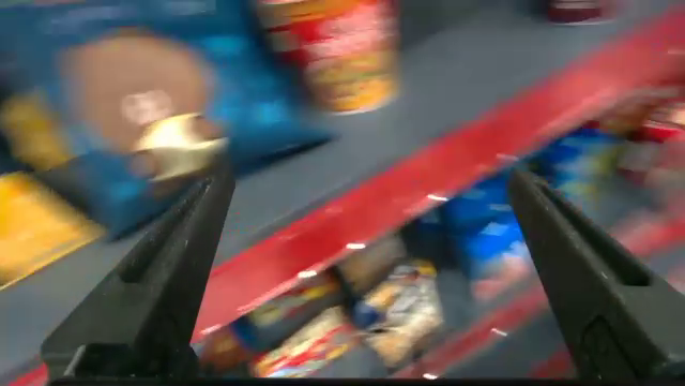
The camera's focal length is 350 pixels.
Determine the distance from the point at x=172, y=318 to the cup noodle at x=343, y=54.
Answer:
22.1 centimeters.
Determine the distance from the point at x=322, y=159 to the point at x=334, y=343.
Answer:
40.8 centimeters.
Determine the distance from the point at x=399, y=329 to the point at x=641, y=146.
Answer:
52.1 centimeters.
